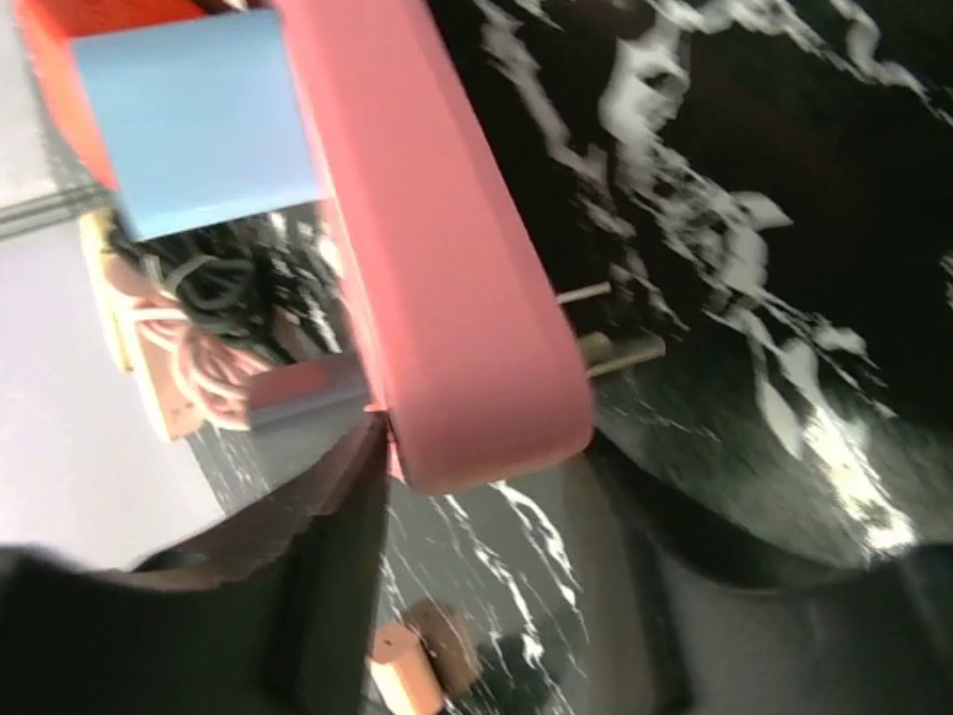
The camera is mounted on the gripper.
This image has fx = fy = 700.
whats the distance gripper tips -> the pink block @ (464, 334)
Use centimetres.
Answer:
Looks like 4.1 cm.
